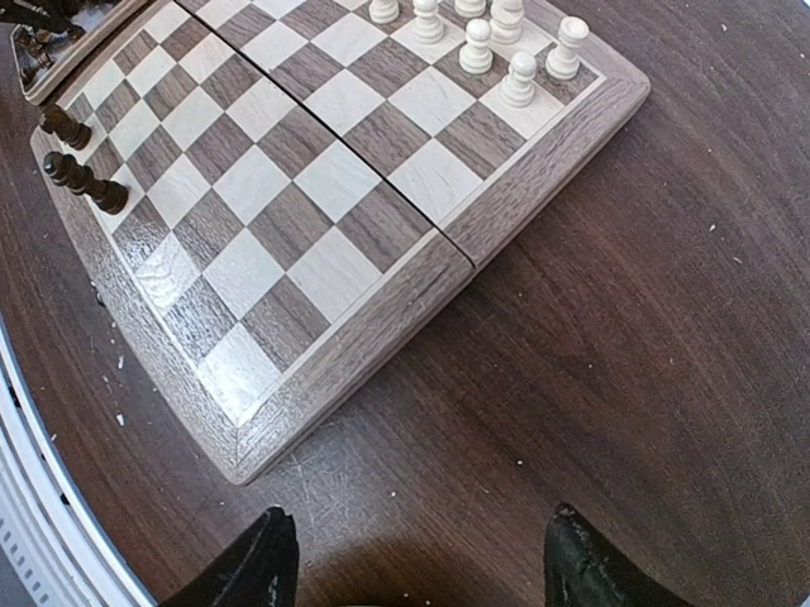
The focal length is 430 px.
Tell me which way, left or right, the TCP should go for the board at (310, 165).
Answer: left
Give the vertical distance between the gripper's pointing direction and the board at (310, 165) in the hand-mounted camera view. In cm, please. Round it. Digits only. Use signs: + is up.
Answer: 7
Guess how far the board at (310, 165) is from the lens. In cm, please. Round it. Digits only.
Answer: 18
